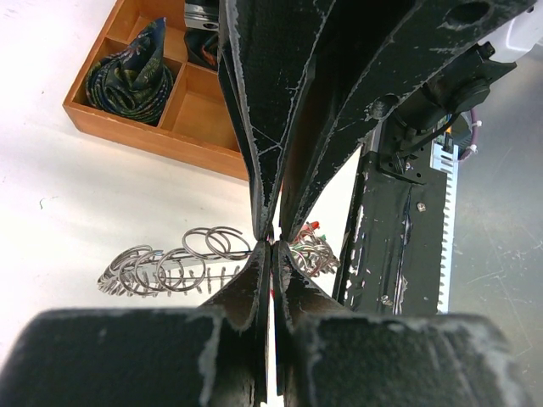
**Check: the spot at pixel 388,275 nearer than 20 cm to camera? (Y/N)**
N

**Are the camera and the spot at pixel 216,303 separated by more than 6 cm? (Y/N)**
Y

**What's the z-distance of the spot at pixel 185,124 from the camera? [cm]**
~37.2 cm

